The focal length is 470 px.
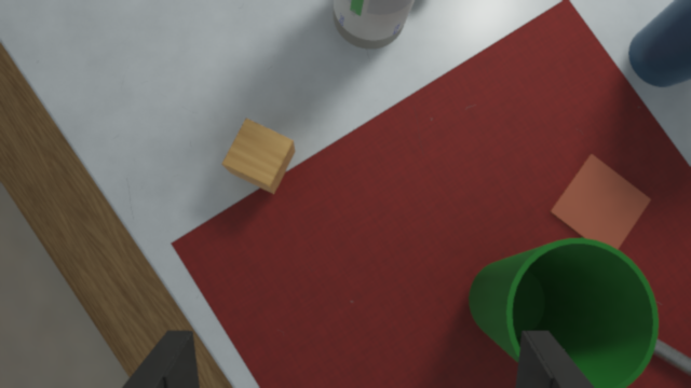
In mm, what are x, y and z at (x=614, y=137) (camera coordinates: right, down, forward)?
(207, -43, 359)

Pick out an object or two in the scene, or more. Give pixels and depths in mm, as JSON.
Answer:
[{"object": "tile", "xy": [599, 204], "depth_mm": 349}, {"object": "cube", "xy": [259, 155], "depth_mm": 303}, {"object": "cup", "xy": [572, 306], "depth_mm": 305}]

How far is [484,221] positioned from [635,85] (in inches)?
6.50

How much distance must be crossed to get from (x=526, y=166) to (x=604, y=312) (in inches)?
4.64

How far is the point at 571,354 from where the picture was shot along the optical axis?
28.2 centimetres

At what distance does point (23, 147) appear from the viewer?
937 mm

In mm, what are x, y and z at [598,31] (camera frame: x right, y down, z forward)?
(200, -129, 371)

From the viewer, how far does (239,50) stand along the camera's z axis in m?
0.35

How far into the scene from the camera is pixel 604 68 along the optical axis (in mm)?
366

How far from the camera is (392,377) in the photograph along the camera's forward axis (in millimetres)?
324

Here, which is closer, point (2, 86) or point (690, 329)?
point (690, 329)

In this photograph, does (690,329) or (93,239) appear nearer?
(690,329)

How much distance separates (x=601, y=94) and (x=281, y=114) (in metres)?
0.25

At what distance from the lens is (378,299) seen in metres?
0.33

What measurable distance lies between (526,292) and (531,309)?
1.2 centimetres

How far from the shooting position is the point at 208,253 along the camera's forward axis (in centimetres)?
32.6

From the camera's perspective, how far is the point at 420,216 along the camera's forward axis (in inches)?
13.40

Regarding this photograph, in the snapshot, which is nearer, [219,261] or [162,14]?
[219,261]
